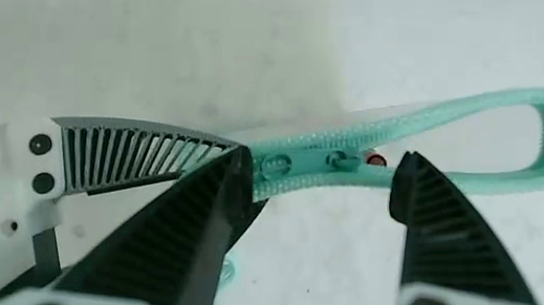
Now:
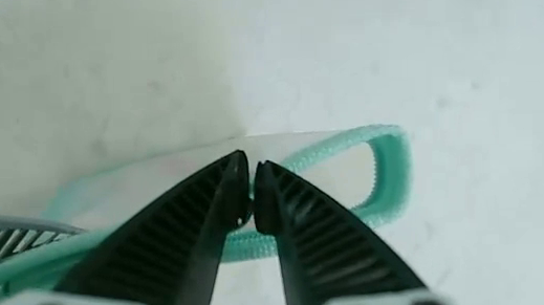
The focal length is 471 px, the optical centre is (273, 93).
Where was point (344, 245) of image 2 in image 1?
on the gripper
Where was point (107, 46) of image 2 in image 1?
[255, 30]
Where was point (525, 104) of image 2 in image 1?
out of view
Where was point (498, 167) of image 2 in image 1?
out of view
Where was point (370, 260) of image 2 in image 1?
on the gripper
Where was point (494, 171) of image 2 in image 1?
out of view
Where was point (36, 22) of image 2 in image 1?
out of view
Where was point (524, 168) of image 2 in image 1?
out of view
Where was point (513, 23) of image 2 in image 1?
out of view
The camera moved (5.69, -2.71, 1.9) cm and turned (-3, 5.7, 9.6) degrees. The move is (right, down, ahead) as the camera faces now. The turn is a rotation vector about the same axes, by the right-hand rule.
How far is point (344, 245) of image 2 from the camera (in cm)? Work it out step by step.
Same point in image 1: it moves with the camera, so can't triangulate
Depth ≈ 9.6 cm
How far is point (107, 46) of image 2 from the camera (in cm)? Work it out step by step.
Same point in image 1: (255, 30)
Lens distortion: small
With the camera's turn undone = (255, 30) rotated by (3, -5.7, -9.6) degrees = (195, 12)
Parallax in x = 195 - 107 = 88 px
Pixels from centre = 195 - 273 = -78 px
Depth = (focal length × move right - pixels from centre × move ahead) / parallax = (471 × 5.69 - (-78) × 1.9) / 88 = (2679.99 - (-148.2)) / 88 = 2828.19 / 88 = 32.1 cm
